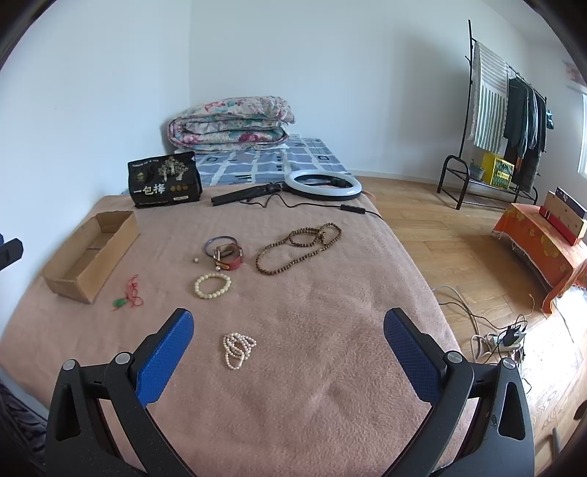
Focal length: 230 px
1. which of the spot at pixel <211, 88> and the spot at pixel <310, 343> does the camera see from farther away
the spot at pixel <211, 88>
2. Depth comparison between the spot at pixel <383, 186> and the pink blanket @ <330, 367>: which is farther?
the spot at pixel <383, 186>
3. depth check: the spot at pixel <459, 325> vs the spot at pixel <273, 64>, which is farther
the spot at pixel <273, 64>
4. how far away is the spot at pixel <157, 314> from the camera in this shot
around 30.7 cm
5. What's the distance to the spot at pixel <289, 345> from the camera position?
around 28.2 cm
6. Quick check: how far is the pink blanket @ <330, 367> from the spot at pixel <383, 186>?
around 167.9 cm
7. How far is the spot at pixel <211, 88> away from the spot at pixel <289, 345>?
around 179.3 cm
